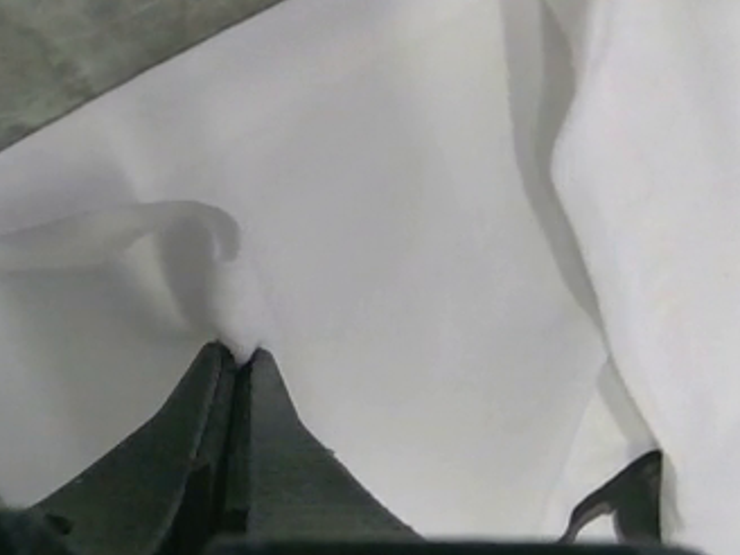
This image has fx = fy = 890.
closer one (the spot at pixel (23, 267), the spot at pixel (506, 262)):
spot at pixel (23, 267)
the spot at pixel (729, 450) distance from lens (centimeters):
31
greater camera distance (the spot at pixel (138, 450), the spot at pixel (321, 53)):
spot at pixel (321, 53)
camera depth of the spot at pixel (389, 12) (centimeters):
21
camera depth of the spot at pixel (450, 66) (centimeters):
22
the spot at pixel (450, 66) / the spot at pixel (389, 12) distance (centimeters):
2
